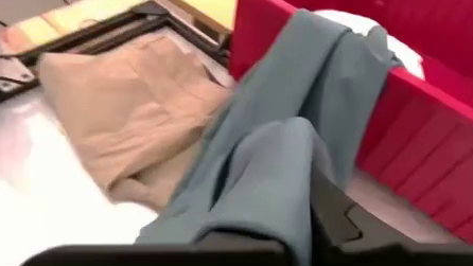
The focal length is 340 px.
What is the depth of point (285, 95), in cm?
41.5
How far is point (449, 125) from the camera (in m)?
0.393
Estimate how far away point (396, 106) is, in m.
0.425
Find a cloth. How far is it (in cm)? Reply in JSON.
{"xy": [135, 98], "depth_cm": 54.6}
